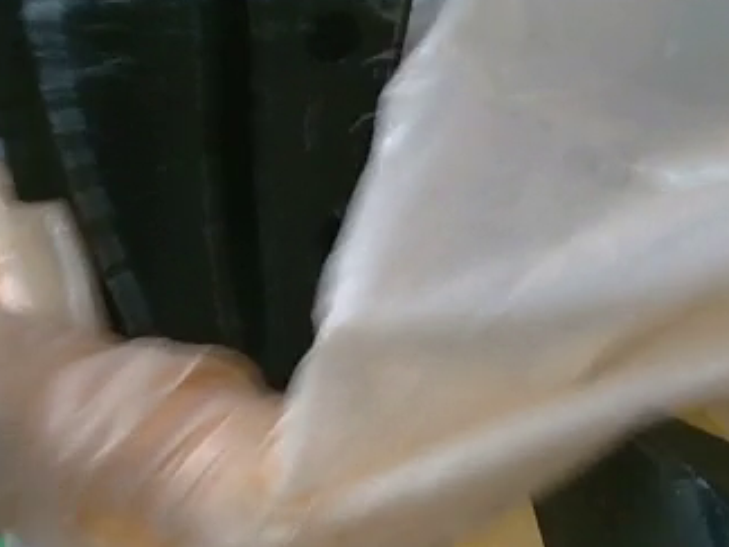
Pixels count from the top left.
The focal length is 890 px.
estimated depth of the spot at pixel x=644, y=503 = 99 mm.
line length the spot at pixel x=464, y=417 to the spot at pixel x=118, y=361 = 45 mm.
the spot at pixel x=421, y=136/the spot at pixel x=201, y=271 farther from lens = The spot at pixel x=201, y=271.
the spot at pixel x=464, y=417 range from camera = 104 mm.
estimated 3D distance, the spot at pixel x=421, y=136 to the spot at pixel x=205, y=50 = 33 mm.
depth at the spot at pixel x=626, y=476 = 104 mm.
